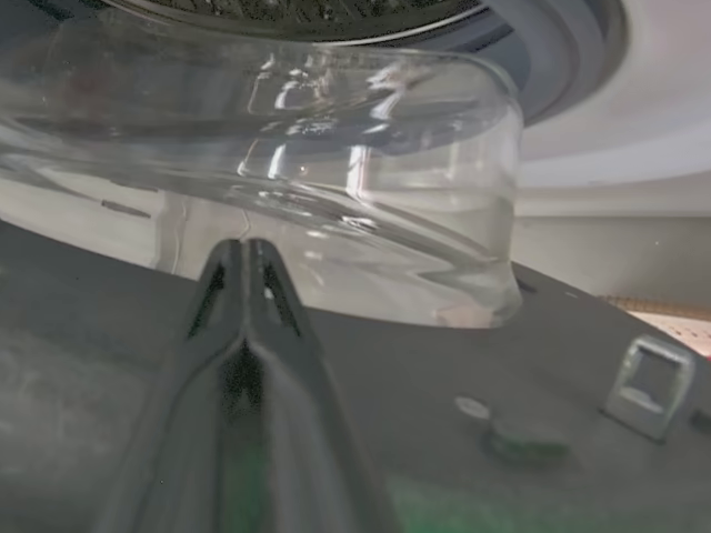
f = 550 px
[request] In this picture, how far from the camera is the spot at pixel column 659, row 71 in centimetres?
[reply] 23.2 centimeters.
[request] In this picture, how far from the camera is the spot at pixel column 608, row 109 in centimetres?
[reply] 27.3 centimeters.
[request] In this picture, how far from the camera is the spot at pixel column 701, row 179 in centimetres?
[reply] 36.5 centimeters.
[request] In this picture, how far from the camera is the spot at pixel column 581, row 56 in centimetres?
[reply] 22.3 centimeters.
